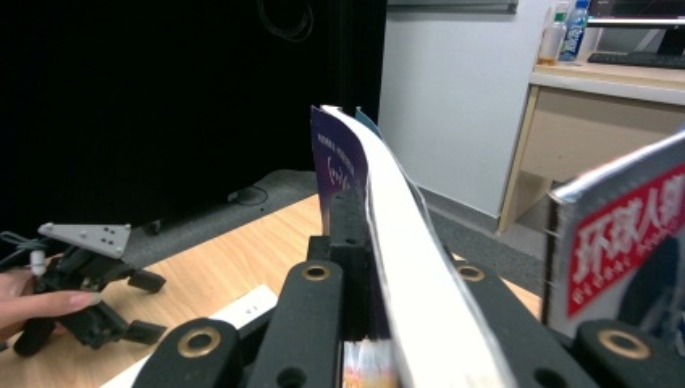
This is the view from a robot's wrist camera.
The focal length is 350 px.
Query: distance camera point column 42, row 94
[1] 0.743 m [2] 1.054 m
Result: [2]
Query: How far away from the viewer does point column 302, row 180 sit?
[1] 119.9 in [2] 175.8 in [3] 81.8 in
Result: [3]
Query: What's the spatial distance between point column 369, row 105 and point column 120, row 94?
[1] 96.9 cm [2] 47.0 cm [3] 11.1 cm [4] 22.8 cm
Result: [1]
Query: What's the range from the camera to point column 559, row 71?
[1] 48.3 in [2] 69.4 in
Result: [1]
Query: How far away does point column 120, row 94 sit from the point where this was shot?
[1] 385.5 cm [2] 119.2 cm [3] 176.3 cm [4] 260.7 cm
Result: [2]
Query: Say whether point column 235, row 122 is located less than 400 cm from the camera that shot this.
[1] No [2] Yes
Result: [2]
